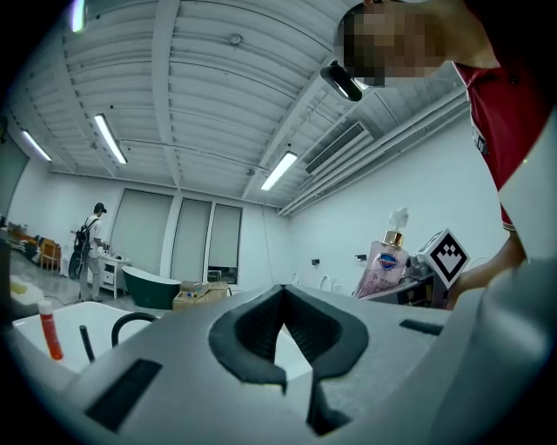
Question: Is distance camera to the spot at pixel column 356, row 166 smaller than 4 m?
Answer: Yep

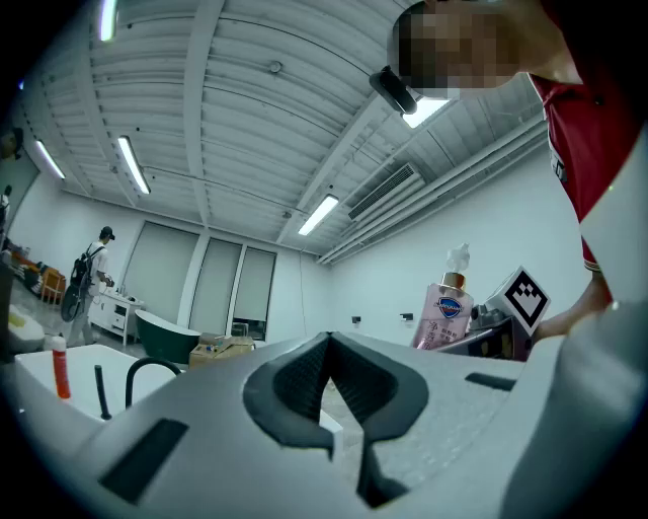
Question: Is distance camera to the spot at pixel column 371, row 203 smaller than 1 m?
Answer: Nope

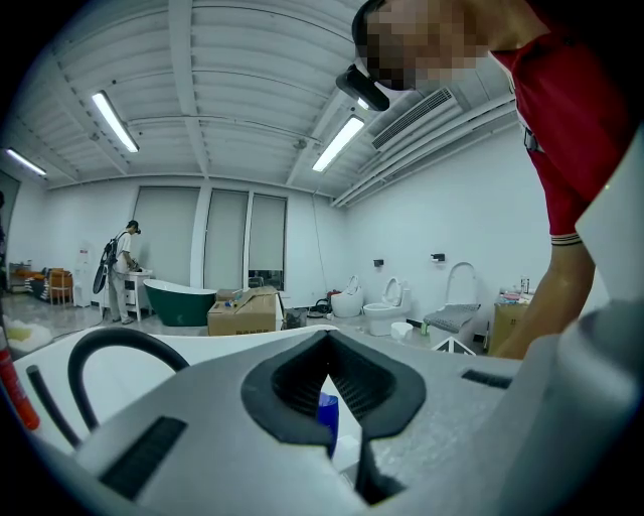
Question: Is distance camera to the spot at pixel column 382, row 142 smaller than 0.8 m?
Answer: Nope

